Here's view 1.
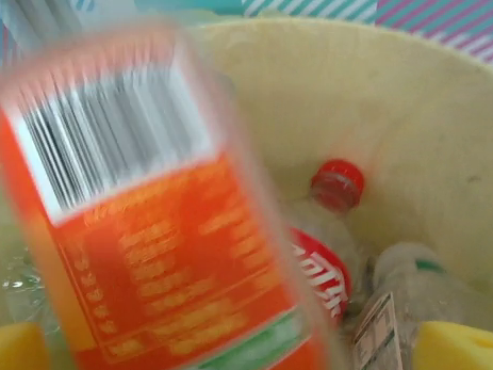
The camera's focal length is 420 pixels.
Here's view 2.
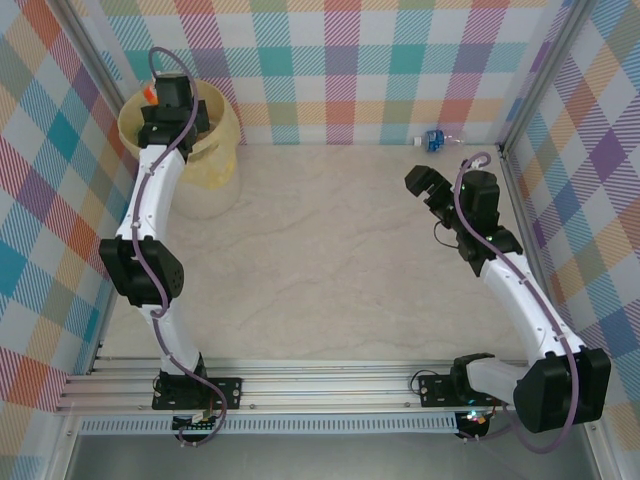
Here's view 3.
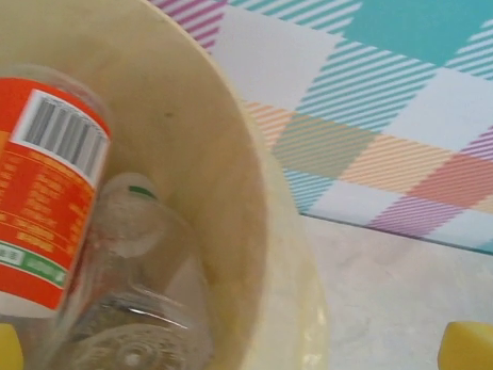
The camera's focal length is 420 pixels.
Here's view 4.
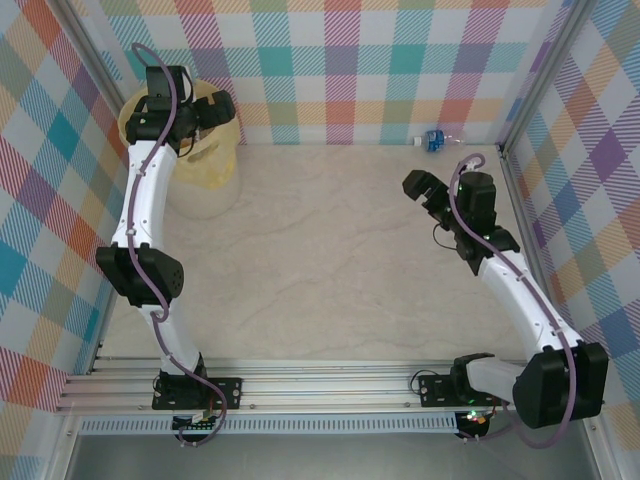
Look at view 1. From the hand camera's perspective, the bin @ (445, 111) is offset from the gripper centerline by 2 cm up.
